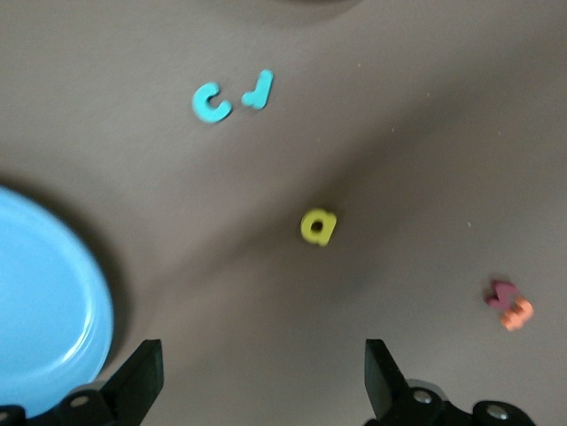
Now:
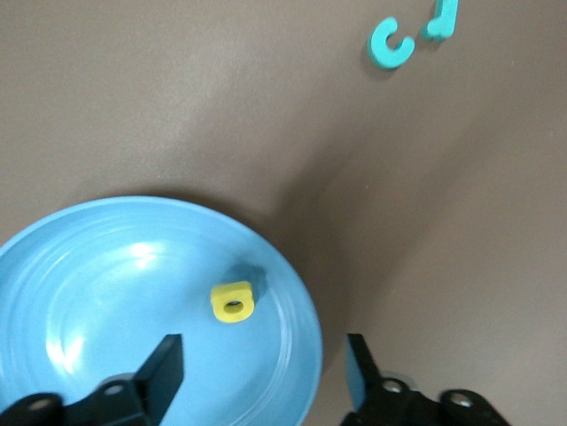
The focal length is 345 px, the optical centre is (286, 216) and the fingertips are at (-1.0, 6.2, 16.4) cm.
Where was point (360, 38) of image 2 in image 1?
[185, 95]
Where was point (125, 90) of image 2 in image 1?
out of view
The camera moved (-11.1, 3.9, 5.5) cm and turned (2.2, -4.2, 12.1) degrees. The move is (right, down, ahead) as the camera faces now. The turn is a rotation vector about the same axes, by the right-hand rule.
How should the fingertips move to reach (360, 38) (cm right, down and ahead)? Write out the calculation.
Match in image 1: (185, 95)
Lens distortion: small
With the camera's turn undone = (185, 95) rotated by (-2.2, 4.2, -12.1) degrees = (192, 132)
Disparity in x = 192 - 360 = -168 px
Pixels from centre = 192 - 286 = -94 px
Depth = (focal length * move right - pixels from centre * move ahead) / disparity = (345 * (-11.1) - (-94) * 5.5) / (-168) = (-3829.5 - (-517)) / (-168) = -3312.5 / (-168) = 19.7 cm
Right of the camera ~ 4.3 cm
Down from the camera ~ -10.3 cm
Offset = (right, down, depth) - fingertips = (4.3, -10.3, 19.7) - (-1.0, 6.2, 16.4) = (5.3, -16.5, 3.3) cm
Would closing now pinch that exact spot? no
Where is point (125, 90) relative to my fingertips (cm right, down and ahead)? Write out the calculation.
Match in image 1: out of view, so can't triangulate
Depth by eye ~ 18.7 cm
Right of the camera = (x - centre x) * depth / focal length = (125 - 286) * 18.7 / 345 = -8.7 cm
Down from the camera = (y - centre y) * depth / focal length = (90 - 216) * 18.7 / 345 = -6.8 cm
Offset = (right, down, depth) - fingertips = (-8.7, -6.8, 18.7) - (-1.0, 6.2, 16.4) = (-7.7, -13.0, 2.3) cm
Would closing now pinch that exact spot? no
